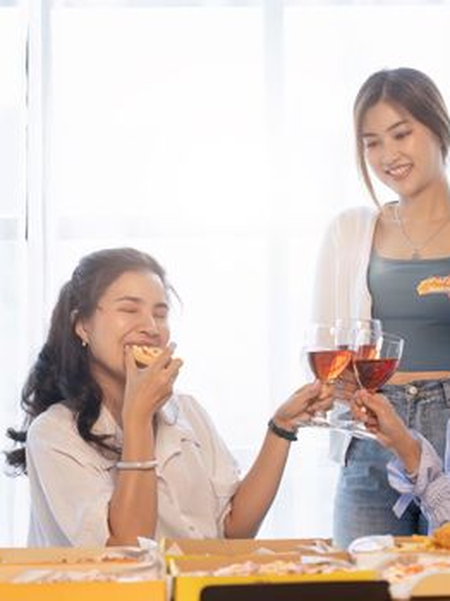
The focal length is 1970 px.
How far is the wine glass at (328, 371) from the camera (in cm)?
359.3
